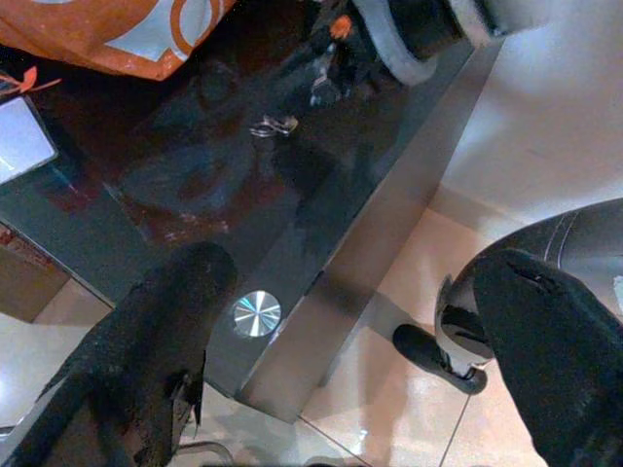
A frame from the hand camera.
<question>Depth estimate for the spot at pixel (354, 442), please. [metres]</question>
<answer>0.694 metres</answer>
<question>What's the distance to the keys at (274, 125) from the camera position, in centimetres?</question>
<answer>29.5 centimetres</answer>
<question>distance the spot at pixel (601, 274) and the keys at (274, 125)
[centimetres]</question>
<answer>26.6 centimetres</answer>
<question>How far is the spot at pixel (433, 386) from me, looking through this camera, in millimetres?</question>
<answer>726 millimetres</answer>
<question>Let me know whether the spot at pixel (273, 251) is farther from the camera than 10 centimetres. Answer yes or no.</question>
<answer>yes</answer>
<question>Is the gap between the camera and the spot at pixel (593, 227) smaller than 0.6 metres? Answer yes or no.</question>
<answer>yes</answer>
